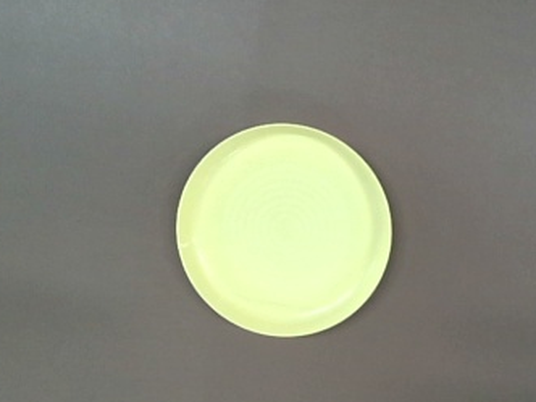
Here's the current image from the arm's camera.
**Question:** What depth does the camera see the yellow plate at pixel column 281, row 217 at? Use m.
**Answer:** Maybe 0.548 meters.

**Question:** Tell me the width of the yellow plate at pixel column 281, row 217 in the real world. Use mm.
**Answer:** It's about 187 millimeters across.

